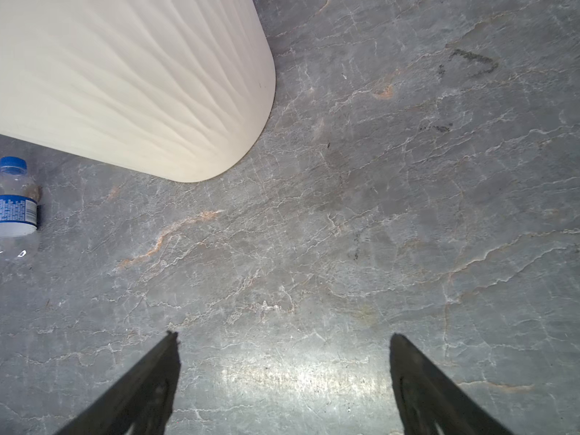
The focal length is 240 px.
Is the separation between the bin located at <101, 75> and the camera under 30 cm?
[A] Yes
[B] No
[A] Yes
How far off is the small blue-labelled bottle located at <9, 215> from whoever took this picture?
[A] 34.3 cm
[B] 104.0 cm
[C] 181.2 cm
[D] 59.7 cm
[A] 34.3 cm
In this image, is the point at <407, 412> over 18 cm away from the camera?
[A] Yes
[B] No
[B] No
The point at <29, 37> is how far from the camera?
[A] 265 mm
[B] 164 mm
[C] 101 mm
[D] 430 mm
[C] 101 mm
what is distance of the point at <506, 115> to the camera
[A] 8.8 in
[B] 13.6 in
[A] 8.8 in
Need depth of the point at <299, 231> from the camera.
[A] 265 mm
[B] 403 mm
[A] 265 mm
